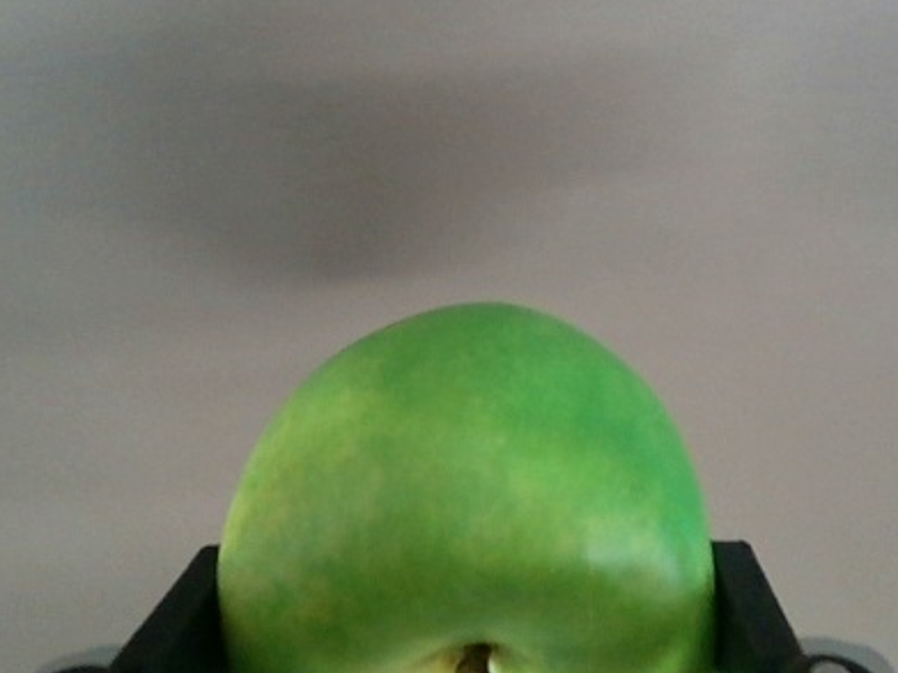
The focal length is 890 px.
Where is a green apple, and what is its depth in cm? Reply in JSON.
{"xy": [467, 563], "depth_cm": 11.7}
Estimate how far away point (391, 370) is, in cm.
13.3
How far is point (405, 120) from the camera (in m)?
0.309
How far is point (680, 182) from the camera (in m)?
0.320
